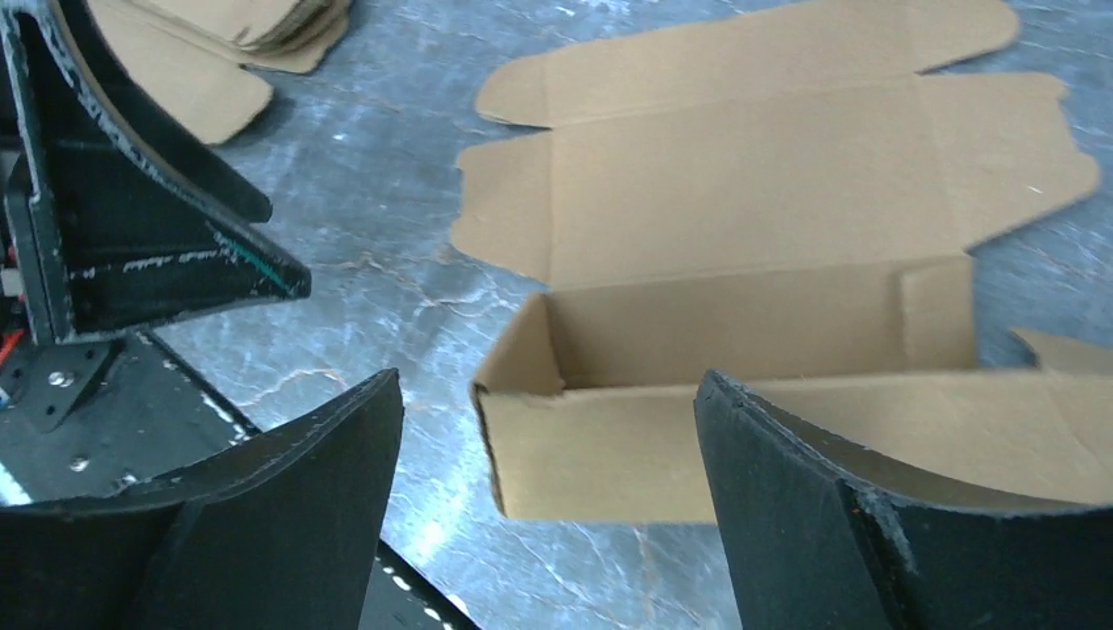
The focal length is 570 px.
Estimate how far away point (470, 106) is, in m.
0.318
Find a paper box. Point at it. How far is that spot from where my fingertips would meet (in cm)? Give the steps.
Where the fingertips would meet: pixel (547, 380), depth ≈ 15.0 cm
Paper box: pixel (747, 200), depth ≈ 26.8 cm
Forward = object depth − fingertip depth = 26.8 − 15.0 = 11.8 cm
Right of the fingertips ≈ 9.3 cm
Down from the fingertips ≈ -7.2 cm
Straight-line distance = √(forward² + right² + down²) = √(11.8² + 9.3² + (-7.2)²) = 16.7 cm
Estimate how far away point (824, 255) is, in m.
0.254
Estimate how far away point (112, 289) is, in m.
0.185
